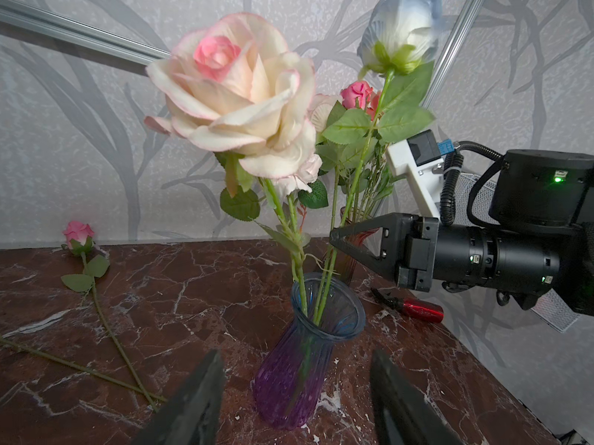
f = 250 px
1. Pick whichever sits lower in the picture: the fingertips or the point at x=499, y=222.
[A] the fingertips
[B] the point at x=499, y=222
A
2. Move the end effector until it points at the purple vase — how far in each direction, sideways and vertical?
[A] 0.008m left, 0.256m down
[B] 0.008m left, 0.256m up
A
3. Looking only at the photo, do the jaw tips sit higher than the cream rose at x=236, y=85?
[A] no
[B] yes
A
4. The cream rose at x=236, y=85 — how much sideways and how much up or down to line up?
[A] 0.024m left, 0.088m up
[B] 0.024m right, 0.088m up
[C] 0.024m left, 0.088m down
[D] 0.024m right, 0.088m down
A
